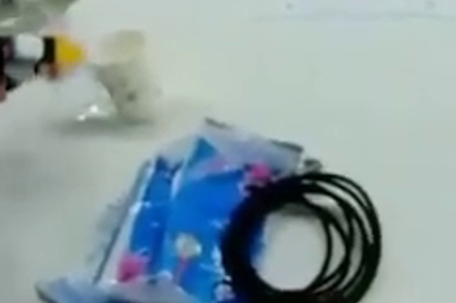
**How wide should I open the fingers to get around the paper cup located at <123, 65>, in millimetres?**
roughly 52 millimetres

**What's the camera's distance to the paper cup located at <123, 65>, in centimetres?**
Estimated at 40 centimetres.

